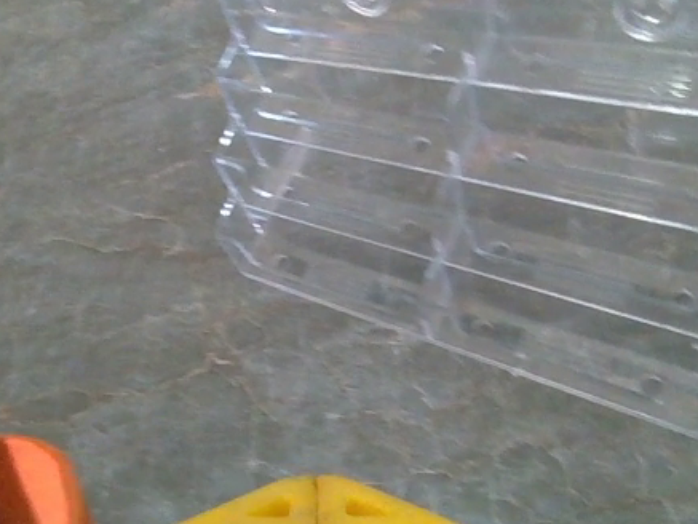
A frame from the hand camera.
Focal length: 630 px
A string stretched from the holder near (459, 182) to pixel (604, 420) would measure 108 mm.
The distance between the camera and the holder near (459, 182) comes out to 265 mm.
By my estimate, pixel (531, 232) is 254 mm from the camera.
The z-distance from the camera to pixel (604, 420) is 220 mm.
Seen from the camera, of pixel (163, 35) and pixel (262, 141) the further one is pixel (163, 35).
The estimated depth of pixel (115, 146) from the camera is 367 mm.
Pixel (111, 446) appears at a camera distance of 281 mm.
